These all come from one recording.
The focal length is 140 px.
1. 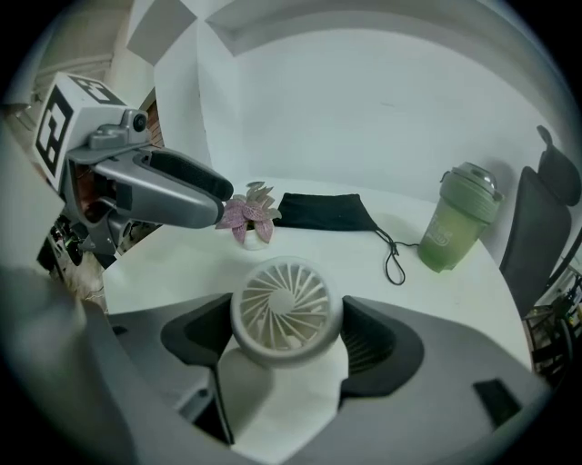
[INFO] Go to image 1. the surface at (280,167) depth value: 58.0 centimeters
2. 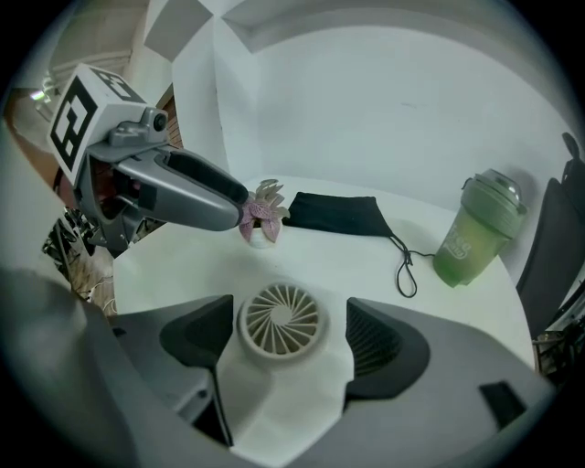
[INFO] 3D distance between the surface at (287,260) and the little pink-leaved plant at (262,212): 7.9 centimeters
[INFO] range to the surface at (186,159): 11.2 centimeters
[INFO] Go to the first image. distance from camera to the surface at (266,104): 43.9 centimeters
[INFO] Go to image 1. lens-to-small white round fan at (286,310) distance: 8.5 centimeters
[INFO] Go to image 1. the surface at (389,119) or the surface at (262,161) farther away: The surface at (262,161)
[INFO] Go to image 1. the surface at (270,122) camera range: 47.9 centimeters
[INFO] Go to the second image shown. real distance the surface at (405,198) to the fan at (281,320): 48.4 centimeters
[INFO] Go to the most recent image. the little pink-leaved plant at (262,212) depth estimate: 14.9 centimeters
